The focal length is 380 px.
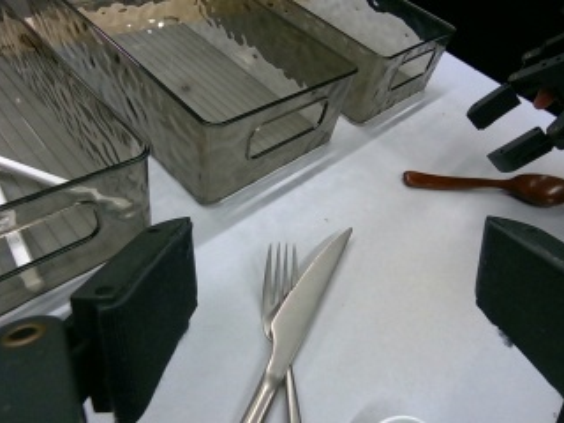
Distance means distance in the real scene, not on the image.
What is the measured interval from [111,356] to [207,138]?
0.184m

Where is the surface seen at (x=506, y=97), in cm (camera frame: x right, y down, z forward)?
(19.5, -9.9, 31.8)

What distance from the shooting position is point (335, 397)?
0.217 metres

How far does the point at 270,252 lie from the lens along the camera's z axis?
9.72 inches

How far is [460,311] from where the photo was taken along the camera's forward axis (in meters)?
0.269

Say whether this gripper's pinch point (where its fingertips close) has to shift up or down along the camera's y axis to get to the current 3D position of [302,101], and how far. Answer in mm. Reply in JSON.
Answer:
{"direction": "up", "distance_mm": 87}

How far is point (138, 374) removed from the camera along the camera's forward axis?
2.77 inches

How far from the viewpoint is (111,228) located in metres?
0.224

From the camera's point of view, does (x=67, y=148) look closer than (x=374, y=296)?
No

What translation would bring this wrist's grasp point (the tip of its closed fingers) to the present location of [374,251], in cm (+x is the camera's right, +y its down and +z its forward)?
(5.4, 2.3, 17.7)

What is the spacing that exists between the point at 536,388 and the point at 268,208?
0.730ft

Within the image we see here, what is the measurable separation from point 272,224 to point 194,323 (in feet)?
0.304

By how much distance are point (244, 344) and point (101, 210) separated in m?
0.109

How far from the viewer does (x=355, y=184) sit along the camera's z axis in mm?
334

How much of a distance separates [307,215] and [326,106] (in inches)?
3.58

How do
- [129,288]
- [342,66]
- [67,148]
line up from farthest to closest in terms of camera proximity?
[342,66] → [67,148] → [129,288]

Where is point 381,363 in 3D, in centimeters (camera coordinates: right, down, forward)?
(6.2, 9.5, 23.4)

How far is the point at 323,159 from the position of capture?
13.67 inches

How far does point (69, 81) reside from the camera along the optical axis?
9.81 inches

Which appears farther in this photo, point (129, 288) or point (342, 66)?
point (342, 66)

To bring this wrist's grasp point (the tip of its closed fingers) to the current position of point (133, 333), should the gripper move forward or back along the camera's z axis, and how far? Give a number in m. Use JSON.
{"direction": "back", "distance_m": 0.044}

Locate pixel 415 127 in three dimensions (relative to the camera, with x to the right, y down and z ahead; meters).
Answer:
(0.146, -0.092, 0.410)

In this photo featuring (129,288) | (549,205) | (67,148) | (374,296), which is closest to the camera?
(129,288)

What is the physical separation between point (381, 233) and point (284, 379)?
140 millimetres

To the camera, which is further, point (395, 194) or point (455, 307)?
point (395, 194)

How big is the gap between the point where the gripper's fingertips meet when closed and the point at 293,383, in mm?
136

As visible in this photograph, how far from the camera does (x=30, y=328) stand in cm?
6.4
